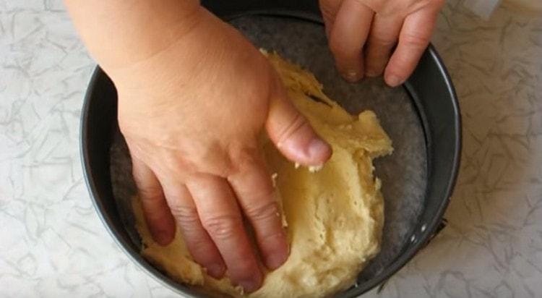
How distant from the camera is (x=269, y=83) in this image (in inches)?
20.3

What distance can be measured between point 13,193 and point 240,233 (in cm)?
26

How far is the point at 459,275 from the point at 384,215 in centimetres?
10

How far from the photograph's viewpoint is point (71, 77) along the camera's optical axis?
28.0 inches

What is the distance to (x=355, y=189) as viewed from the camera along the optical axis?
2.00ft

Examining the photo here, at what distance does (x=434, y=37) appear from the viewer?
72 centimetres

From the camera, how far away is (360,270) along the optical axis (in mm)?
616

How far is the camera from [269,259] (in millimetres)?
583

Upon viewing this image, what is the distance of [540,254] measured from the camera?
0.66m

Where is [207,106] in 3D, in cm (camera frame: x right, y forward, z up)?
(-5, 49, 3)

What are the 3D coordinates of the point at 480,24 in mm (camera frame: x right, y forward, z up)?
(223, 729, 132)

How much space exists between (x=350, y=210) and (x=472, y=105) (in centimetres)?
19

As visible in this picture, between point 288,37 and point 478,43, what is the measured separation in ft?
0.66

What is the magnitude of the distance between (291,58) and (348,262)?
0.22m

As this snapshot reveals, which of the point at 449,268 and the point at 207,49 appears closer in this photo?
the point at 207,49

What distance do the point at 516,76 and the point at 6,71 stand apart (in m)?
0.53

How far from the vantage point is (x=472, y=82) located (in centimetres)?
71

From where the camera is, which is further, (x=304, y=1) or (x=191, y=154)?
(x=304, y=1)

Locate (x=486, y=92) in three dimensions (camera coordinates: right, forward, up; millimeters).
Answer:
(223, 707, 58)

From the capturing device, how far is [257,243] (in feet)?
1.91

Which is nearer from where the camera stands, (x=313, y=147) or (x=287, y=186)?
(x=313, y=147)
